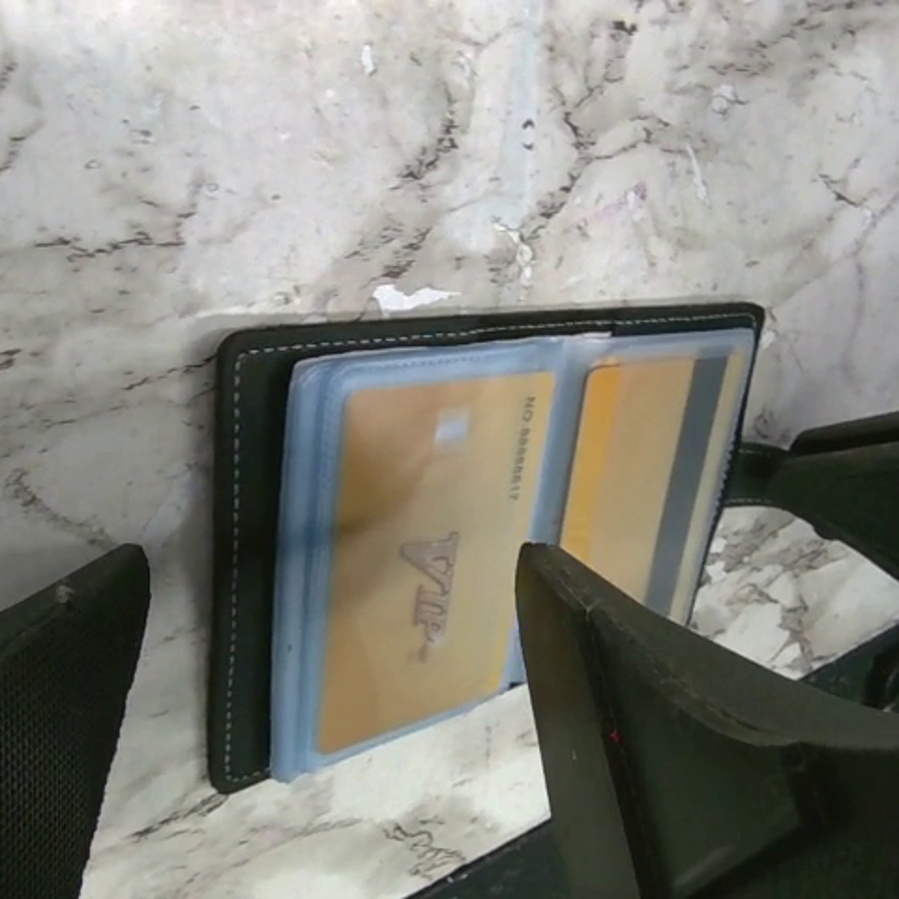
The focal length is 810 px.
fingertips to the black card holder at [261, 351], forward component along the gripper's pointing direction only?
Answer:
The black card holder at [261, 351] is 0.026 metres ahead.
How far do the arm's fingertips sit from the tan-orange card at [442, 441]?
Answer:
0.036 metres, roughly.
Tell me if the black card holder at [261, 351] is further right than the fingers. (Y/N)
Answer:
N
